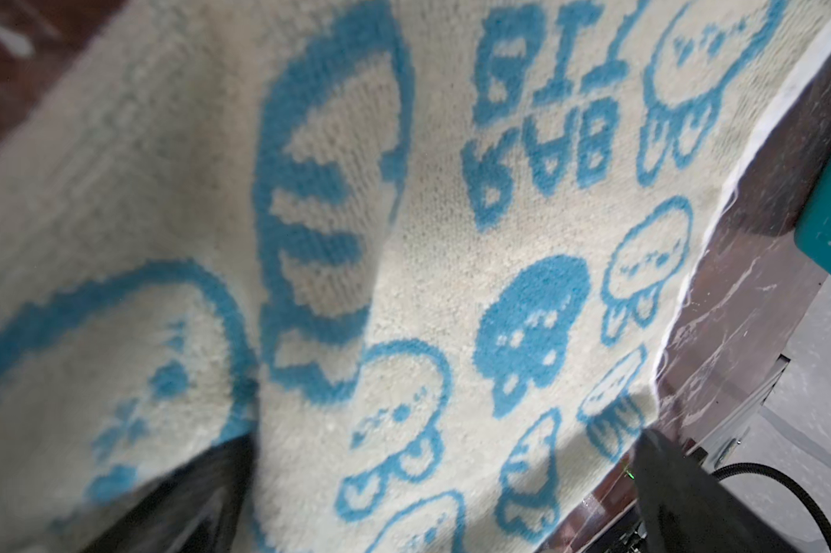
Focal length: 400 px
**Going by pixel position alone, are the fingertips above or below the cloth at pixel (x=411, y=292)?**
The fingertips appear below the cloth at pixel (x=411, y=292) in the photo.

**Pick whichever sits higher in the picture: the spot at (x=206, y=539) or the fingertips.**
The fingertips are higher in the picture.

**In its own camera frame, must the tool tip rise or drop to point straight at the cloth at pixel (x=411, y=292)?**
The answer is up.

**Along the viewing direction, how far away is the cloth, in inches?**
About 3.8 inches.

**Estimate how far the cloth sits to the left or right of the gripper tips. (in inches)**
Estimate: 0.2 inches left.

